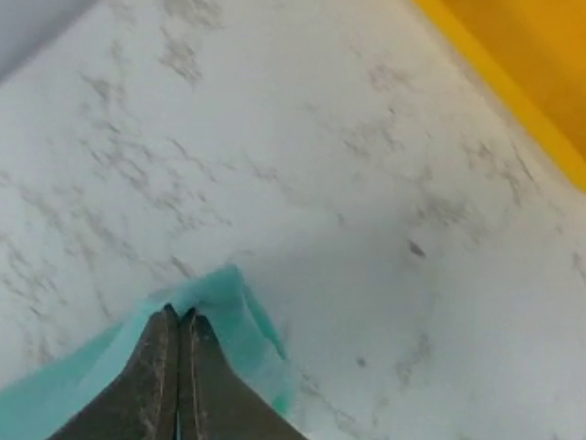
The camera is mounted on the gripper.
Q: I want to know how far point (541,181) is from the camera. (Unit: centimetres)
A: 45.0 centimetres
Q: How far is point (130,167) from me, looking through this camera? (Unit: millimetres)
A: 579 millimetres
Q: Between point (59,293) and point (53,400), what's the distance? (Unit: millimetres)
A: 90 millimetres
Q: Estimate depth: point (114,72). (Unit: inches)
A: 23.9 inches
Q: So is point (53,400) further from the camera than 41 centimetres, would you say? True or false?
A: true
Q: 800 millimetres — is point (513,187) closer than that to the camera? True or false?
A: true
